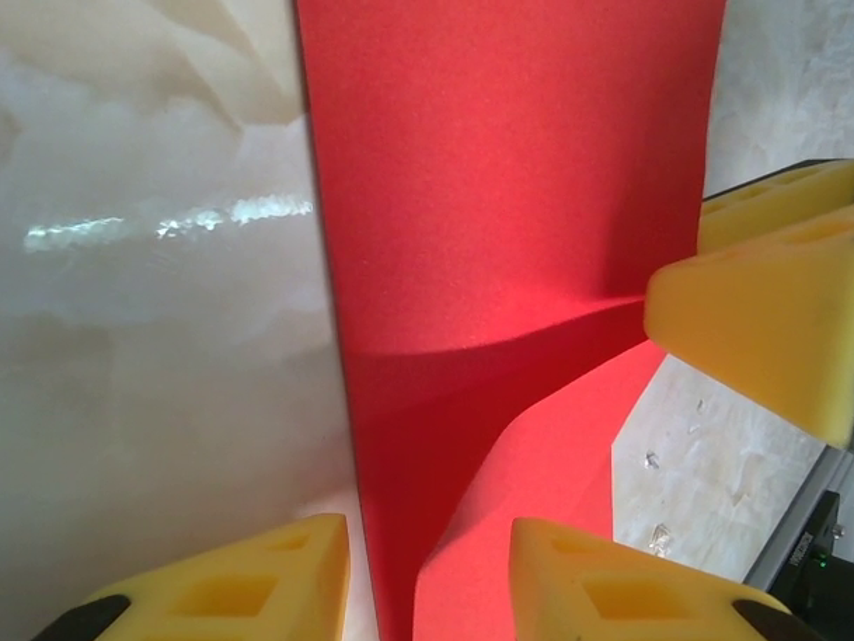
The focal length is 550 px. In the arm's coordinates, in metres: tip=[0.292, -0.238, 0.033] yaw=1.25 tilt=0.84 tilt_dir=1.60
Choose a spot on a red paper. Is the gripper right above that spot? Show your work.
Red paper: at (511, 146)
Spot straight below the gripper: (368, 509)
Offset right in the image: about 0.032 m
Offset up in the image: about 0.069 m
Image right, in the arm's axes = (cos(yaw), sin(yaw)) = (cos(1.25), sin(1.25)) = (0.315, 0.949)
Image up, in the arm's axes = (-sin(yaw), cos(yaw)) = (-0.949, 0.315)
Move = offset right * image right + offset up * image up = 0.032 * (0.315, 0.949) + 0.069 * (-0.949, 0.315) = (-0.055, 0.052) m
Goal = tip + move = (0.292, -0.238) + (-0.055, 0.052) = (0.237, -0.186) m
Distance to move = sqrt((-0.055)^2 + 0.052^2) = 0.076 m
Lined up (within 0.02 m)? 0.076 >= 0.02, so no
